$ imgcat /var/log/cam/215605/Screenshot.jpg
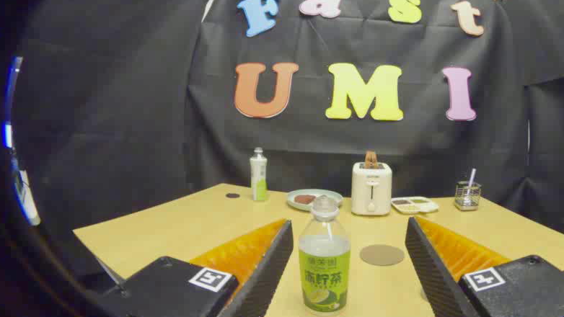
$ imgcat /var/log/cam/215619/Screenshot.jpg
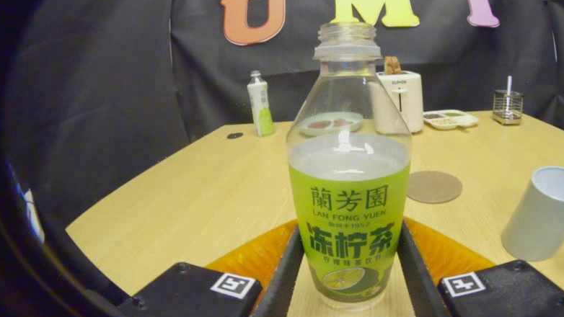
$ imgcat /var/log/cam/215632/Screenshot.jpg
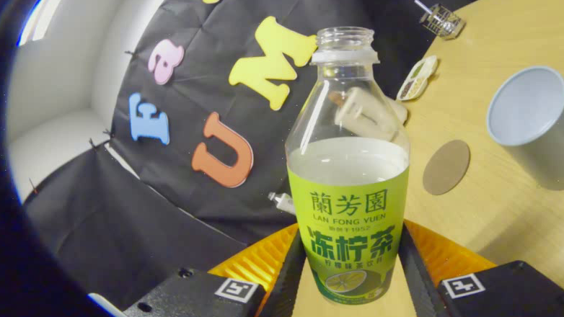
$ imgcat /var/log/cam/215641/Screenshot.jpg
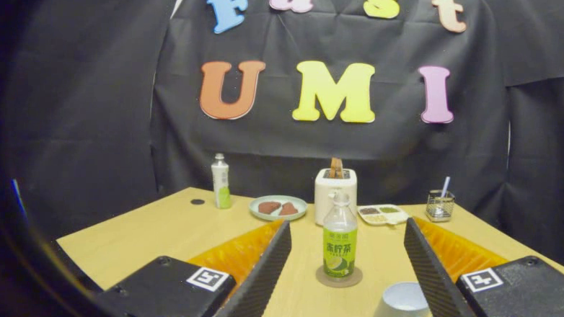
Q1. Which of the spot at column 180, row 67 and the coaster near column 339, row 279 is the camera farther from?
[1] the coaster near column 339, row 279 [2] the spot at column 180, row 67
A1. 2

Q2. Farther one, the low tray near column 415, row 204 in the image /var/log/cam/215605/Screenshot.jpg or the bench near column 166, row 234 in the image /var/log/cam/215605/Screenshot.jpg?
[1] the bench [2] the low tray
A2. 2

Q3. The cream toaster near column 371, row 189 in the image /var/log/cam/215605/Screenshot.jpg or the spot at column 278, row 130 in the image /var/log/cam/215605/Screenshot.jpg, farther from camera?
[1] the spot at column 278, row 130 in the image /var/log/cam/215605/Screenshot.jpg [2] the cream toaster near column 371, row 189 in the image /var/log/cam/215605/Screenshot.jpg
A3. 1

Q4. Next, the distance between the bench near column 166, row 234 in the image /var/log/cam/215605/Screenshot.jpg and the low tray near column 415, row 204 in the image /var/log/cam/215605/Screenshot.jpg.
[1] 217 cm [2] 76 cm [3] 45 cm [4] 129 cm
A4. 2

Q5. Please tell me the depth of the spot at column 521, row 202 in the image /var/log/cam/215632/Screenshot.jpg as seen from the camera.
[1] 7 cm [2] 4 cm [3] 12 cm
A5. 3

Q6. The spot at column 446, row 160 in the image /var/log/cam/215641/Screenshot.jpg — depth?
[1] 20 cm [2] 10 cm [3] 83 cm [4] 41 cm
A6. 3

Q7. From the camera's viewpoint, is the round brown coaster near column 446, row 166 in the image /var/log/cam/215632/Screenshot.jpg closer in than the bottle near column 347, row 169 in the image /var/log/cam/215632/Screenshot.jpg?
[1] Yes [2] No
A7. 2

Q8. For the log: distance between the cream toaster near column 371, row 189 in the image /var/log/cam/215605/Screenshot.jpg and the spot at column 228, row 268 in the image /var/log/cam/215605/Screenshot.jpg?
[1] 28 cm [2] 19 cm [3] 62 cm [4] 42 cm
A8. 3

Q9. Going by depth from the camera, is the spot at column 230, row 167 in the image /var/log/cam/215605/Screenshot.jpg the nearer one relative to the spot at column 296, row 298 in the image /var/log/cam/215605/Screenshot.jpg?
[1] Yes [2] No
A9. 2

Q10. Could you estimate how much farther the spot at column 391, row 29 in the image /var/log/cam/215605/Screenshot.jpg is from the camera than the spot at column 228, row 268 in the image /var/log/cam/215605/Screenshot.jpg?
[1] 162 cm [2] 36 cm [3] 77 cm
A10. 3

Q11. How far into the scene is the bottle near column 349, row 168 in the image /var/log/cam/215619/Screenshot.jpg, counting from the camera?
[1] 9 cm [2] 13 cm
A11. 1

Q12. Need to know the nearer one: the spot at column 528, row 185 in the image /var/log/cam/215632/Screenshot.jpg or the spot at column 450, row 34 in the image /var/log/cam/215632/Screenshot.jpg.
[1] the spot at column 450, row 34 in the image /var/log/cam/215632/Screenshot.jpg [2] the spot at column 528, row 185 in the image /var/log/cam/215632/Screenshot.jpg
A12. 2

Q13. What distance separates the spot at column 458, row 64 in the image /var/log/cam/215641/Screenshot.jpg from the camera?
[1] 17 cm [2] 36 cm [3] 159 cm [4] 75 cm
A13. 4

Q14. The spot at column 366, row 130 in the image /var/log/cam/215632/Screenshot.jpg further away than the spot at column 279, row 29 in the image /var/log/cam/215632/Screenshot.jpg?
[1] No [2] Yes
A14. 1

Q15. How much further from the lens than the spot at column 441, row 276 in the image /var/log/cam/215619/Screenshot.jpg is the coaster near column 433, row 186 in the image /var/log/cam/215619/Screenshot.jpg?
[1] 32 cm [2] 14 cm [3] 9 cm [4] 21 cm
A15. 4

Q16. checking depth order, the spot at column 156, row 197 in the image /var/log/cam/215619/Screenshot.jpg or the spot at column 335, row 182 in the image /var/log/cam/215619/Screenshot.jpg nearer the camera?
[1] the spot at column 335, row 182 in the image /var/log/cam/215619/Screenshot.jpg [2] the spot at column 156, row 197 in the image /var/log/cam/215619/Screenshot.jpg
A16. 1

